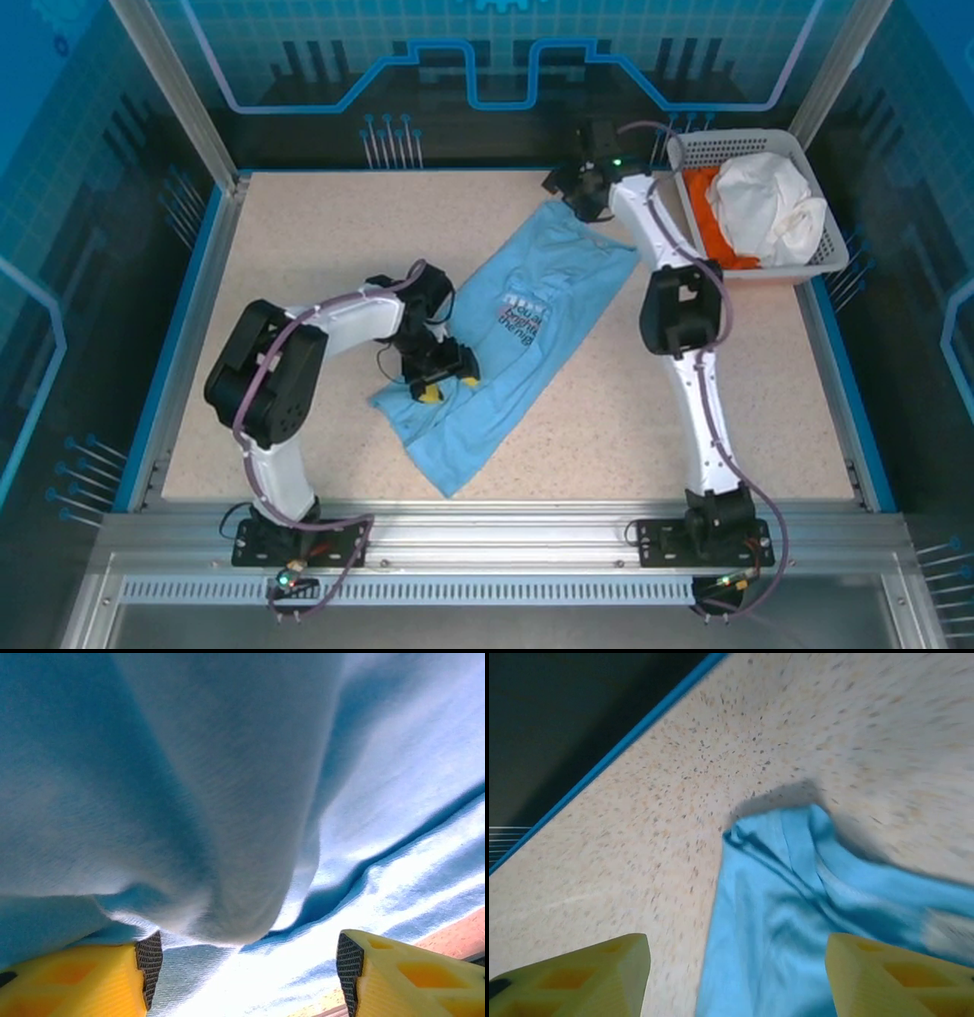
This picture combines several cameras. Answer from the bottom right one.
How should I move, left or right, to get my gripper in line with the blue shirt near column 791, row 911?
Answer:
Right.
how far ahead along the gripper direction is the blue shirt near column 791, row 911
Answer:
0.067 meters.
